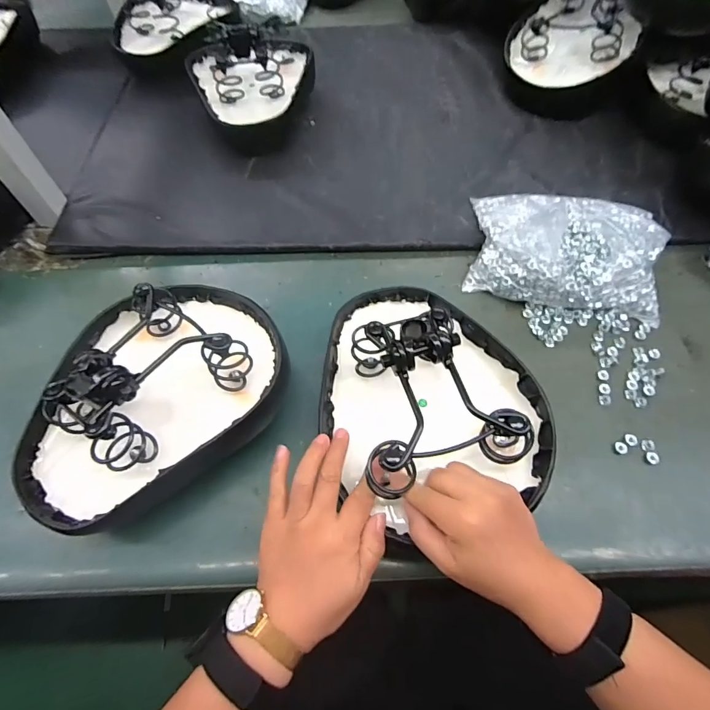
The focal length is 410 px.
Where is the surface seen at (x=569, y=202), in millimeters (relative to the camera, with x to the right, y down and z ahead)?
(306, -218, 587)

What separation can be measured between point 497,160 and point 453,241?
19.6 cm

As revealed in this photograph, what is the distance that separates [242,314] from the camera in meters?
0.490

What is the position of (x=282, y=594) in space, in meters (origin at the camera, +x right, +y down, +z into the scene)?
(-0.056, 0.183, 0.315)

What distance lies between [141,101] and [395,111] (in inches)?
18.96

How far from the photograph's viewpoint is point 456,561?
31.2 centimetres

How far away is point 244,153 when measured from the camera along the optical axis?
0.675m

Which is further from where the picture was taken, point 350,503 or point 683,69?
point 683,69

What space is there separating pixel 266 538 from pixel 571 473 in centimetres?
32.2

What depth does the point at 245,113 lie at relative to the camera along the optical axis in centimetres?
66.9

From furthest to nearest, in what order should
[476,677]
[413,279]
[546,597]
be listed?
[413,279] > [476,677] > [546,597]

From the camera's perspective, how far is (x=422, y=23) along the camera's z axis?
0.960 metres

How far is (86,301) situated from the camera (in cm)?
56.3

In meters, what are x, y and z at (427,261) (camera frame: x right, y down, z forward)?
(0.105, -0.135, 0.596)

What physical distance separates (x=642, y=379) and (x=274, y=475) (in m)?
0.439

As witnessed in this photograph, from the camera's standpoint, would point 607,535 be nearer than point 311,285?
Yes

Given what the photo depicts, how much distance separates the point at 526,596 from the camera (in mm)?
300

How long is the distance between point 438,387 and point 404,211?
1.025 feet

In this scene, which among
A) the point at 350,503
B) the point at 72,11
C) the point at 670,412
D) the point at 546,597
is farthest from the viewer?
the point at 72,11

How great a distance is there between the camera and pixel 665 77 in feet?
2.364

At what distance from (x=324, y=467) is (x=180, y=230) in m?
0.447

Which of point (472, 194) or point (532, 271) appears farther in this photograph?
point (472, 194)

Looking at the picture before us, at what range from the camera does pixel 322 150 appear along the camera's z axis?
0.680 metres
